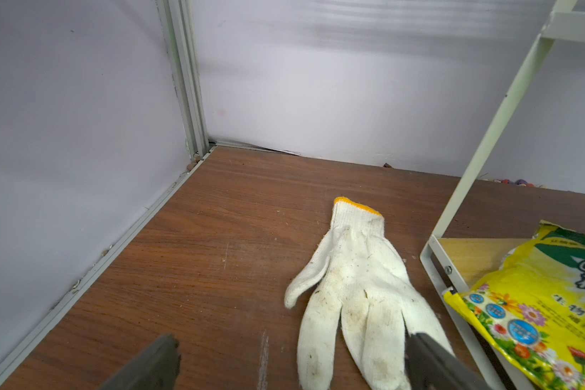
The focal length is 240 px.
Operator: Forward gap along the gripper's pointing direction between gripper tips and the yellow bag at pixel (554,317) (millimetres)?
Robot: 48 millimetres
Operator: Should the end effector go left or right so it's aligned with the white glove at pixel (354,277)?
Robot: right
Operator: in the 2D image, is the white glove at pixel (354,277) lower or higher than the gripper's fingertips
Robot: higher
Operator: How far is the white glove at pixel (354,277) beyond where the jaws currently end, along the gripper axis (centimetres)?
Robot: 11.3 centimetres
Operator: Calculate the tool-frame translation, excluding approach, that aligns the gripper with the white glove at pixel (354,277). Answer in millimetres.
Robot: 62 millimetres right and 68 millimetres down
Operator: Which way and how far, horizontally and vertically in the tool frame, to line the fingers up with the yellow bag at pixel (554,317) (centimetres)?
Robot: 17.5 centimetres right and 4.2 centimetres down
